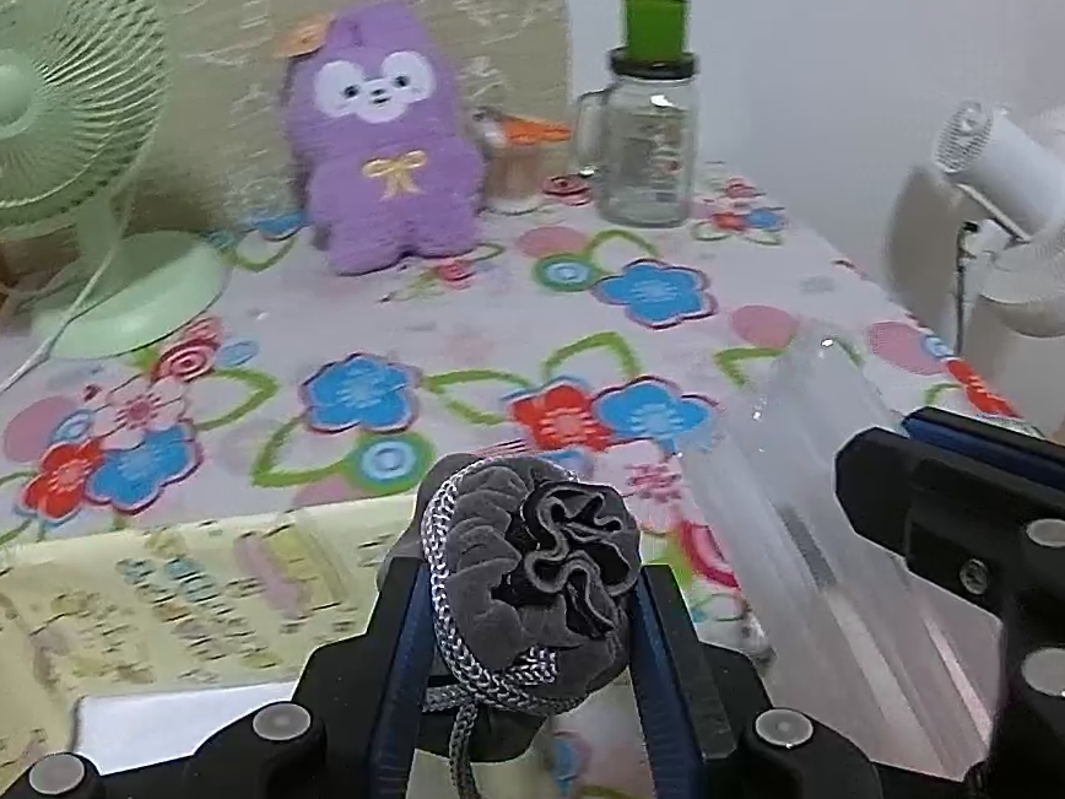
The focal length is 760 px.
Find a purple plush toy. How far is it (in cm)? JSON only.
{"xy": [389, 162], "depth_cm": 53.5}
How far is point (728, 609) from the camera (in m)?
0.314
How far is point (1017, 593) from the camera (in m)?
0.072
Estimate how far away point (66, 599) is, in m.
0.225
